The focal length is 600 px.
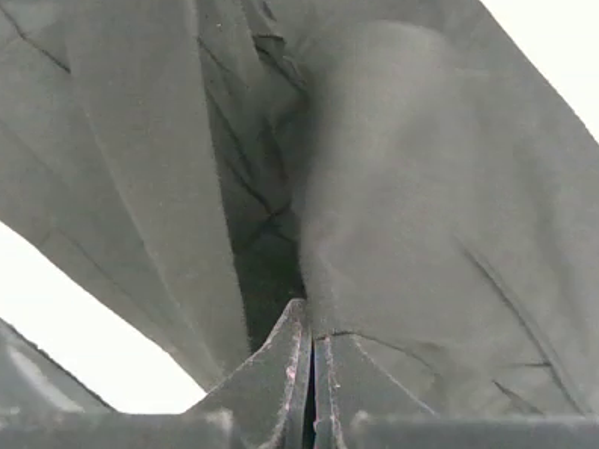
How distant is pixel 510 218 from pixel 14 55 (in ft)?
0.94

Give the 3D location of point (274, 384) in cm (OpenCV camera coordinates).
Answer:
(-0.4, 2.5, 9.1)

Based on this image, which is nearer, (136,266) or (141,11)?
(141,11)

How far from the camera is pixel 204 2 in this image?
30.4cm

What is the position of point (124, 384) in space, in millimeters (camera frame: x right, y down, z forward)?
(-107, 98, 365)

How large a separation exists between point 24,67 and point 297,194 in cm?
16.0

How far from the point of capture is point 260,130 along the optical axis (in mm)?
323

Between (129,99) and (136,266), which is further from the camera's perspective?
(136,266)

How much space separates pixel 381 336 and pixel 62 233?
19.2 centimetres

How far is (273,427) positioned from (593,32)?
1.054 feet

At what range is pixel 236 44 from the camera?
310 mm

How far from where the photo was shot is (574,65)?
32.1 centimetres

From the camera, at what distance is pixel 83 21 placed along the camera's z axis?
0.29m

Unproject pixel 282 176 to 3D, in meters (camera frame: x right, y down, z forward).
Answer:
(-0.009, -0.026, 0.328)

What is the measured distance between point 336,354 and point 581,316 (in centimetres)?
29.6

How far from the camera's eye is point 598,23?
12.47 inches

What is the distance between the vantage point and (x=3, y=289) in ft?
1.15

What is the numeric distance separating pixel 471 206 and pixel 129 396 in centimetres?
23.5

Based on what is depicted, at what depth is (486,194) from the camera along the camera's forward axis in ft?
1.09

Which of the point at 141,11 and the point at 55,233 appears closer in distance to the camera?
the point at 141,11

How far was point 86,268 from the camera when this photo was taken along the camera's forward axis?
347mm
